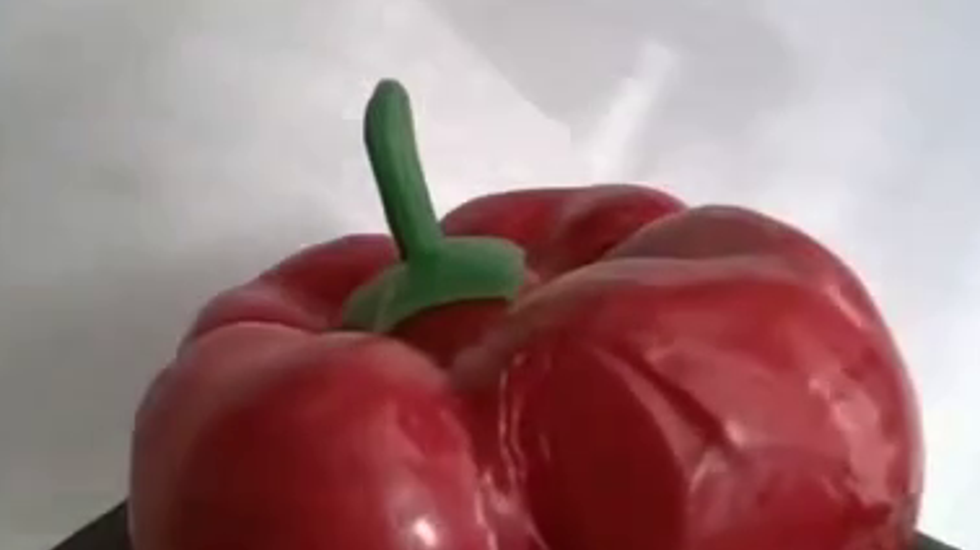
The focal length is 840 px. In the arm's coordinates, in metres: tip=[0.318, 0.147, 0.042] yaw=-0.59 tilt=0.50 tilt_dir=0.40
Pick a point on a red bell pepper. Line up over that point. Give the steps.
Red bell pepper: pixel (525, 476)
Where the gripper would land: (471, 488)
Error right in the image ≈ -0.012 m (as if seen from straight overhead; perspective puts the point's pixel right of the landing spot)
Error up in the image ≈ 0.006 m
Image right, in the arm's axes = (cos(yaw), sin(yaw)) = (cos(-0.59), sin(-0.59)) = (0.831, -0.556)
Image up, in the arm's axes = (-sin(yaw), cos(yaw)) = (0.556, 0.831)
Move = error right · image right + error up · image up = -0.012 · (0.831, -0.556) + 0.006 · (0.556, 0.831) = (-0.007, 0.012) m
New position = tip + move = (0.318, 0.147) + (-0.007, 0.012) = (0.311, 0.159) m
Distance to move = √((-0.007)² + 0.012²) = 0.014 m
Already lined up (within 0.02 m)? 0.014 < 0.02, so yes
